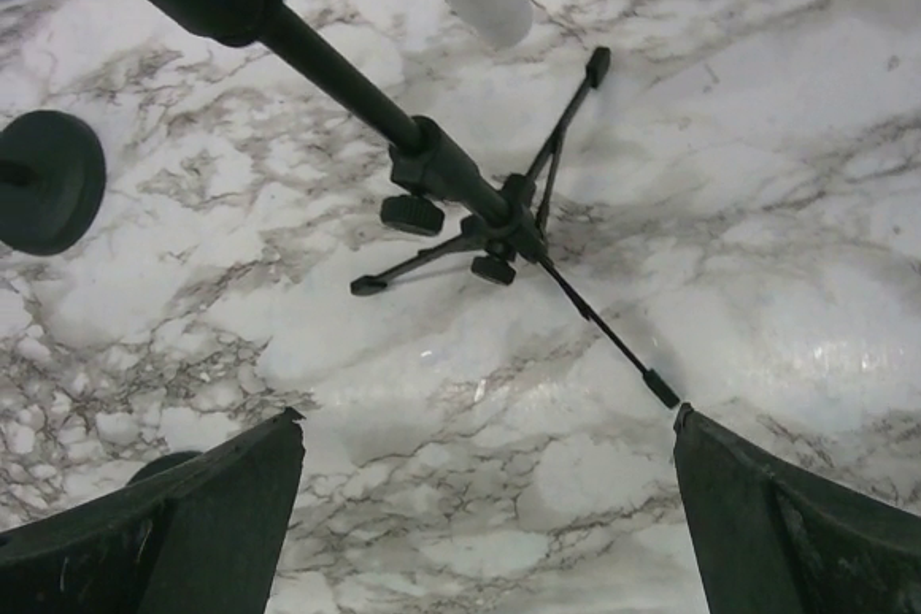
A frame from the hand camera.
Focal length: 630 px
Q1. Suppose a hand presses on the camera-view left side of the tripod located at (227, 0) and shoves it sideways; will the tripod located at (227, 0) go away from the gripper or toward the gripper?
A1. toward the gripper

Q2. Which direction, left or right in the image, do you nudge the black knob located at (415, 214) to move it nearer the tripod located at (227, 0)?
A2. left

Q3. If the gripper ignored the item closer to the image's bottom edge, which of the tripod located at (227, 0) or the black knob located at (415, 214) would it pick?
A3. the tripod

